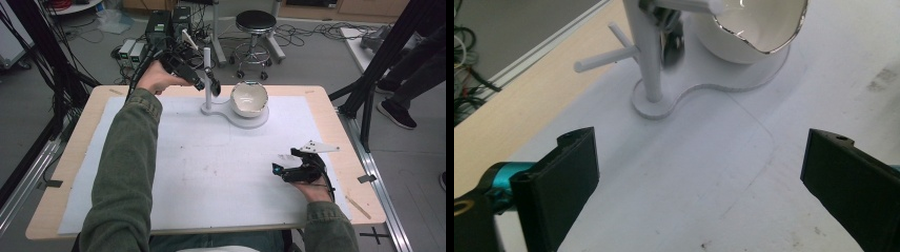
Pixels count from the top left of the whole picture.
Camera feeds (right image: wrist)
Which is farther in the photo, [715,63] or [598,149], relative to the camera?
[715,63]

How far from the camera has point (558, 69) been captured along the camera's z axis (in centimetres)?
31.8

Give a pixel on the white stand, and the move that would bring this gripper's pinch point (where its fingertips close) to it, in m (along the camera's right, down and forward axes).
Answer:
(646, 63), offset (-0.038, -0.063, 0.094)

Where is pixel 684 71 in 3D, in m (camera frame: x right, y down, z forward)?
(0.012, -0.073, 0.311)

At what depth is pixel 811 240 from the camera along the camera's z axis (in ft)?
0.92

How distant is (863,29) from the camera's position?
1.229 ft

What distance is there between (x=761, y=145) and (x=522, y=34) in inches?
40.88

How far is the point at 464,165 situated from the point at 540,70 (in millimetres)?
150

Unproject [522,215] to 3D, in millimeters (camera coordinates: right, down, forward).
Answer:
(-42, 25, 61)

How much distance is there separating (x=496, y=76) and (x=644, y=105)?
2.842ft

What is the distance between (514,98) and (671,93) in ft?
0.70

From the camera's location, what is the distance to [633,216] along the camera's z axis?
271 mm

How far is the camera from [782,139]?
12.35 inches

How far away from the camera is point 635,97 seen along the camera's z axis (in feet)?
0.96

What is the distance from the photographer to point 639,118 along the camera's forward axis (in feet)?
0.99

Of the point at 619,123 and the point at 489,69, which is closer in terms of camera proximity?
the point at 619,123

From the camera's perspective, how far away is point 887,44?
14.55 inches

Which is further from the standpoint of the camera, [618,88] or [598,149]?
[618,88]

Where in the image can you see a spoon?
(673, 47)
